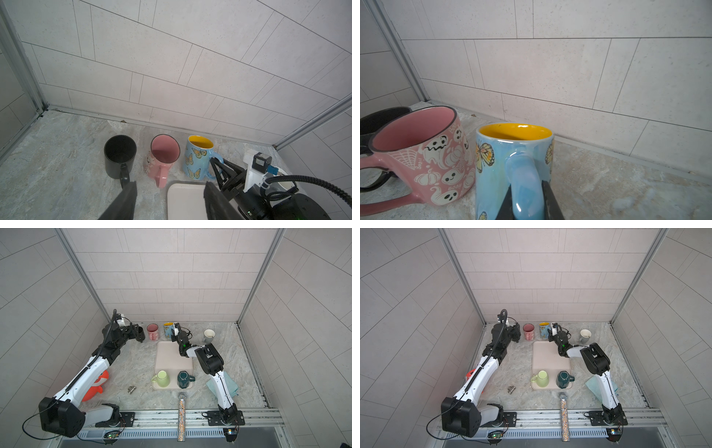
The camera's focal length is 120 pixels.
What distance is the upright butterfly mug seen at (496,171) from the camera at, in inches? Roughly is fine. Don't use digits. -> Four inches
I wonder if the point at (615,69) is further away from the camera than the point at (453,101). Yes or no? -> No
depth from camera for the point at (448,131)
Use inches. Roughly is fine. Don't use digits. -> Six inches
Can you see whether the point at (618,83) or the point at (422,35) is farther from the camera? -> The point at (422,35)
